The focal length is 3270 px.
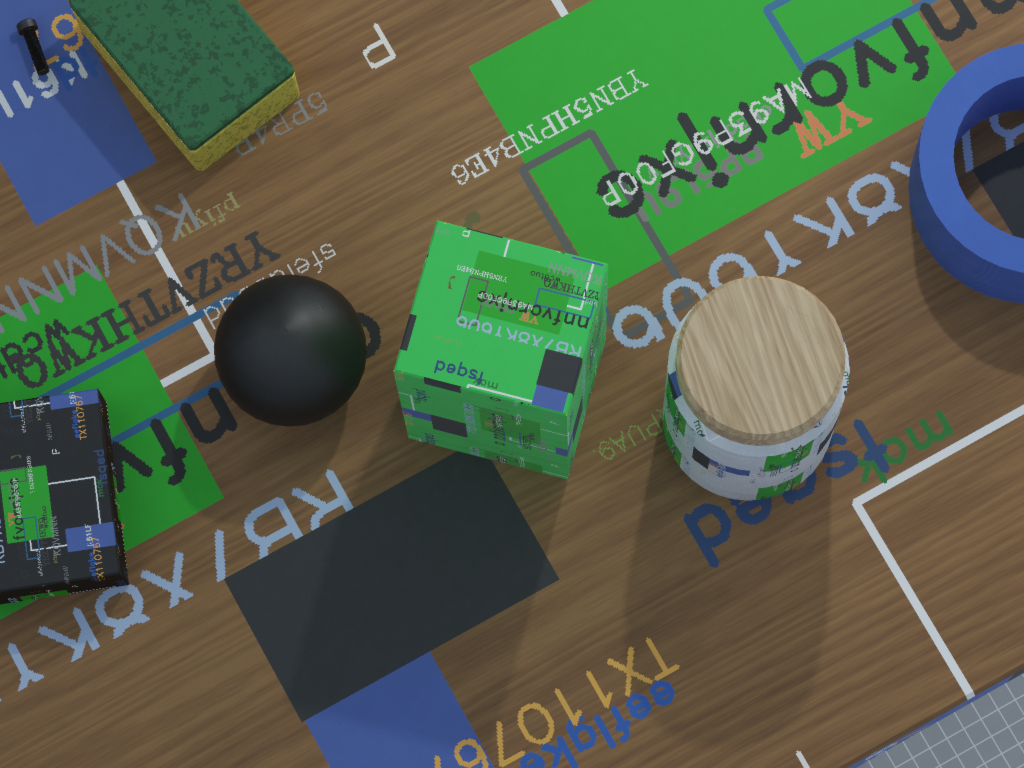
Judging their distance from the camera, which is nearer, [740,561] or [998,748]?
[740,561]

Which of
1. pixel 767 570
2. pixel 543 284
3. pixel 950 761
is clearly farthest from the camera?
pixel 950 761

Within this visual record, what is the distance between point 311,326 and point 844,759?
297 millimetres

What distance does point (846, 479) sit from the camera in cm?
144.7

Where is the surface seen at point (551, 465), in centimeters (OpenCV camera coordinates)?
(1.7, 3.6, 142.9)

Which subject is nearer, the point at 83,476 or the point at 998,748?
the point at 83,476

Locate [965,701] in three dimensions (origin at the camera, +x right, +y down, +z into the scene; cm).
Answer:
(19.8, 13.8, 142.6)

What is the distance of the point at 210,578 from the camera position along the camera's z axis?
1.442 m

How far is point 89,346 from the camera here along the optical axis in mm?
1468

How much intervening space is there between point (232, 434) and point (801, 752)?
288 millimetres

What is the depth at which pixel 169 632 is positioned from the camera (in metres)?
1.437

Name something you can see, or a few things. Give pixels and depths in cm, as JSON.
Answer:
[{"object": "bolt", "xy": [33, 44], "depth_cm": 149.6}, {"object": "ball", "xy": [290, 350], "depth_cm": 139.8}]

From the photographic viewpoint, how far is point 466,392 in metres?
1.337

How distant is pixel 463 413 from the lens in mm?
1376

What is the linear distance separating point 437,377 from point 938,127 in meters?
0.264

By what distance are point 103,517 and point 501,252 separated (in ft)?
0.720

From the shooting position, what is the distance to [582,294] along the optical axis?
1340 mm

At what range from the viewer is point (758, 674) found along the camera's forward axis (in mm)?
1427
